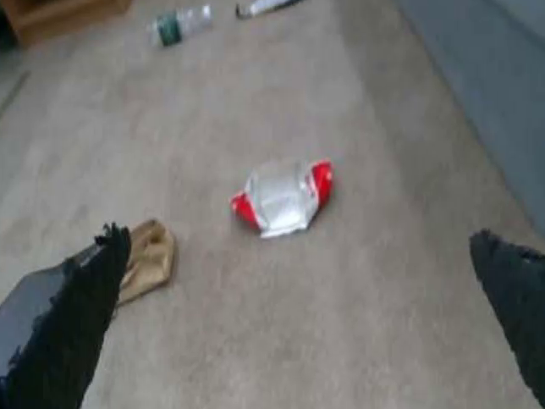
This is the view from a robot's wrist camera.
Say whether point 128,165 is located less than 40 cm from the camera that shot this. no
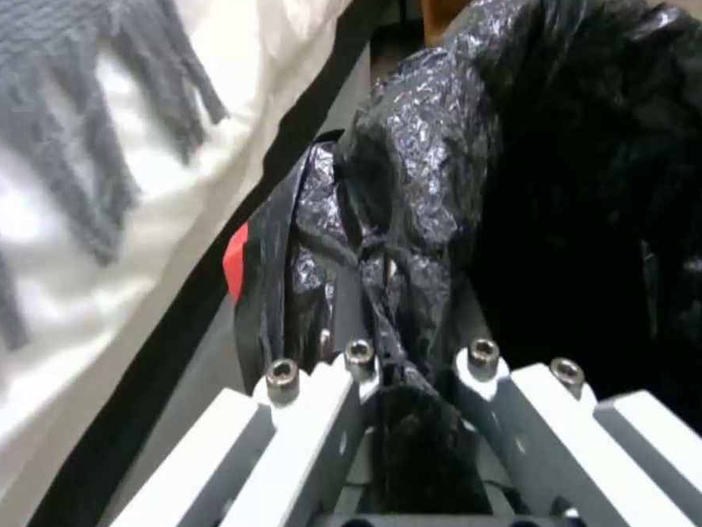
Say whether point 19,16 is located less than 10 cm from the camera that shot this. no
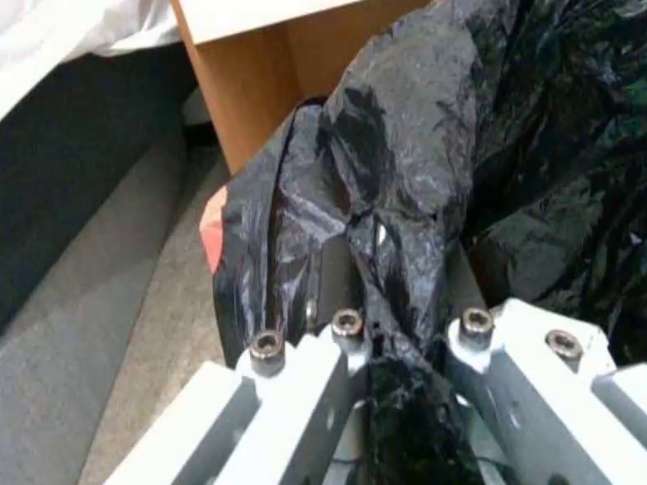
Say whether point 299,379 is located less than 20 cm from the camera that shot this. yes
